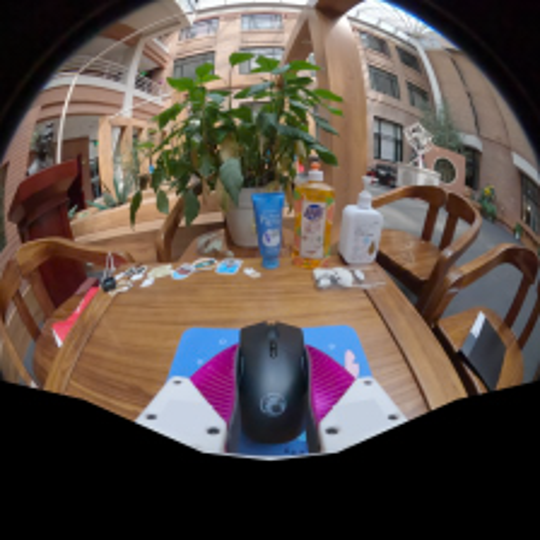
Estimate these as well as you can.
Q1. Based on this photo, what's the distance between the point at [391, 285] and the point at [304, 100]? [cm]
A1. The distance is about 75.4 cm.

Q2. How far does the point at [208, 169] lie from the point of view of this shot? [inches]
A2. The camera is 26.2 in from the point at [208, 169].

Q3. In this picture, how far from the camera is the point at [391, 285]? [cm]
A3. Around 38.1 cm.

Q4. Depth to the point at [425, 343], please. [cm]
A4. Approximately 24.6 cm.

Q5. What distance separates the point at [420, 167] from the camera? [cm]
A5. Approximately 407.7 cm.

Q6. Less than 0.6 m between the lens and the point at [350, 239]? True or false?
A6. True

